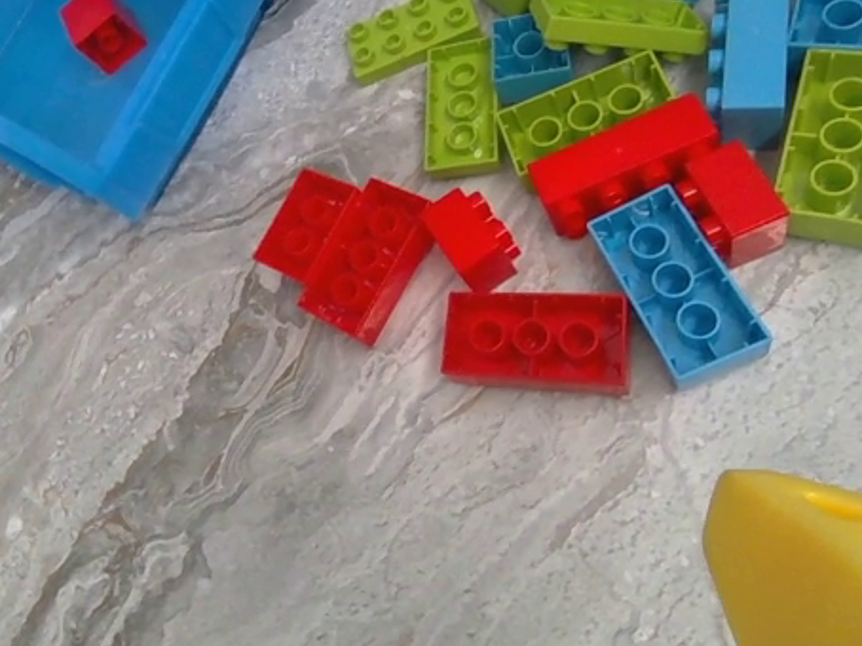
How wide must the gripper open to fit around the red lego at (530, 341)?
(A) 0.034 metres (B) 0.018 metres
A
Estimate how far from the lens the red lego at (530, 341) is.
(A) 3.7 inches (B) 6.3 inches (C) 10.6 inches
C
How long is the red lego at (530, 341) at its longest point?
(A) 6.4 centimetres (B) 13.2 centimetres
A
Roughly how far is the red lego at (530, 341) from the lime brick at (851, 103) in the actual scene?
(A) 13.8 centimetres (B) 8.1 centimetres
A
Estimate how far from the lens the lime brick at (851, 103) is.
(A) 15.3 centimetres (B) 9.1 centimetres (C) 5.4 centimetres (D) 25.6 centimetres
D
